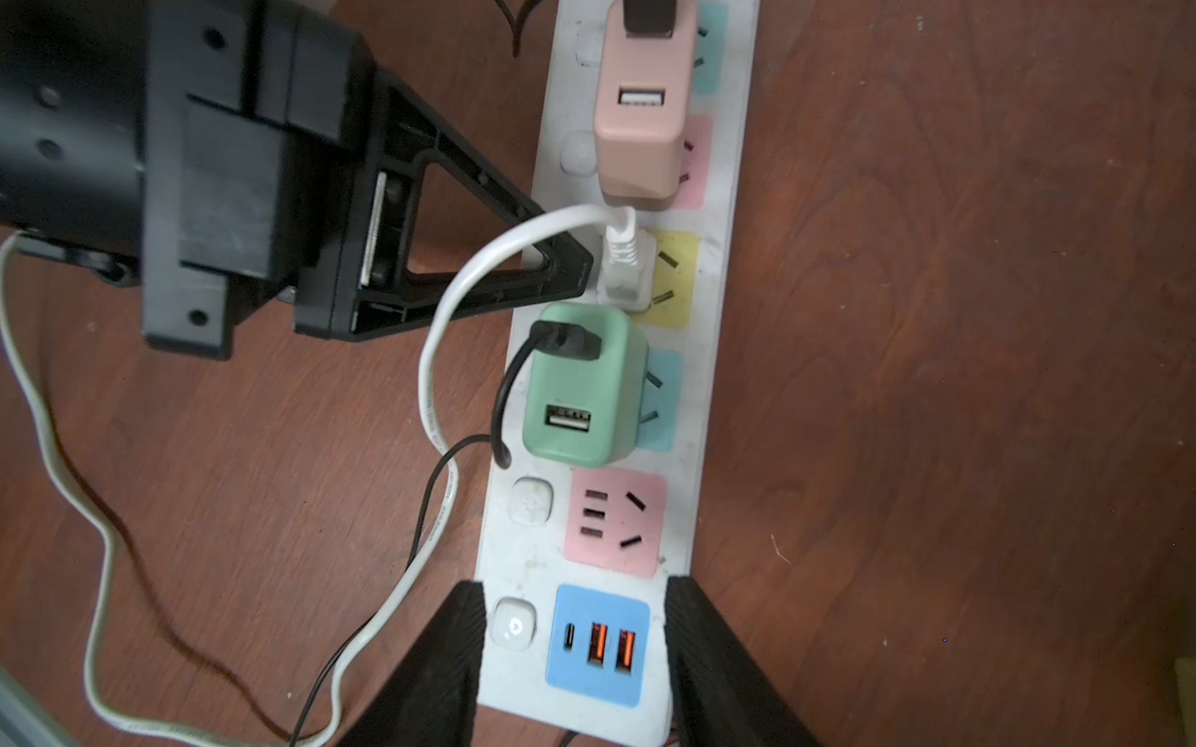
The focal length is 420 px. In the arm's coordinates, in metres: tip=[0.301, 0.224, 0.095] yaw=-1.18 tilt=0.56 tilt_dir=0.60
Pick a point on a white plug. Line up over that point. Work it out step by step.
White plug: at (628, 244)
Where the gripper would land: (607, 538)
Gap right in the picture: about 0.009 m
Gap up in the picture: about 0.087 m
Picture right, in the arm's axes = (cos(yaw), sin(yaw)) = (cos(-1.18), sin(-1.18)) = (0.381, -0.925)
Picture up, in the arm's axes = (-sin(yaw), cos(yaw)) = (0.925, 0.381)
Move = gap right * picture right + gap up * picture up = 0.009 * (0.381, -0.925) + 0.087 * (0.925, 0.381) = (0.084, 0.025) m
Target = tip + move = (0.301, 0.224) + (0.084, 0.025) = (0.385, 0.249) m
Distance to move = sqrt(0.084^2 + 0.025^2) = 0.088 m
Lined up to begin with (within 0.02 m)? 0.088 >= 0.02, so no
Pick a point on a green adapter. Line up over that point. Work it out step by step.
Green adapter: at (583, 395)
Where the gripper would land: (607, 538)
Gap right in the picture: about -0.002 m
Gap up in the picture: about 0.046 m
Picture right, in the arm's axes = (cos(yaw), sin(yaw)) = (cos(-1.18), sin(-1.18)) = (0.381, -0.925)
Picture up, in the arm's axes = (-sin(yaw), cos(yaw)) = (0.925, 0.381)
Move = gap right * picture right + gap up * picture up = -0.002 * (0.381, -0.925) + 0.046 * (0.925, 0.381) = (0.042, 0.019) m
Target = tip + move = (0.301, 0.224) + (0.042, 0.019) = (0.343, 0.243) m
Distance to move = sqrt(0.042^2 + 0.019^2) = 0.046 m
Lined up to begin with (within 0.02 m)? 0.046 >= 0.02, so no
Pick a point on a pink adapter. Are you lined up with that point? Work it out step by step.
Pink adapter: at (645, 76)
Where the gripper would land: (607, 538)
Gap right in the picture: about 0.014 m
Gap up in the picture: about 0.128 m
Picture right, in the arm's axes = (cos(yaw), sin(yaw)) = (cos(-1.18), sin(-1.18)) = (0.381, -0.925)
Picture up, in the arm's axes = (-sin(yaw), cos(yaw)) = (0.925, 0.381)
Move = gap right * picture right + gap up * picture up = 0.014 * (0.381, -0.925) + 0.128 * (0.925, 0.381) = (0.124, 0.036) m
Target = tip + move = (0.301, 0.224) + (0.124, 0.036) = (0.425, 0.260) m
Distance to move = sqrt(0.124^2 + 0.036^2) = 0.129 m
Lined up (within 0.02 m)? 0.129 >= 0.02, so no
